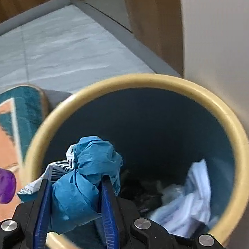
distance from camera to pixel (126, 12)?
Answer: approx. 66.3 cm
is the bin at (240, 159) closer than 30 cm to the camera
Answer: yes
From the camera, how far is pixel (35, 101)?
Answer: approx. 39.0 cm
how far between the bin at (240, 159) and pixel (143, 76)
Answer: approx. 17.1 cm
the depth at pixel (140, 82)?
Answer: approx. 30.1 cm
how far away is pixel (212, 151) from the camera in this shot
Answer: approx. 27.5 cm
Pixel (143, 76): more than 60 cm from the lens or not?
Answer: no
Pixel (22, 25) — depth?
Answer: approx. 140.7 cm
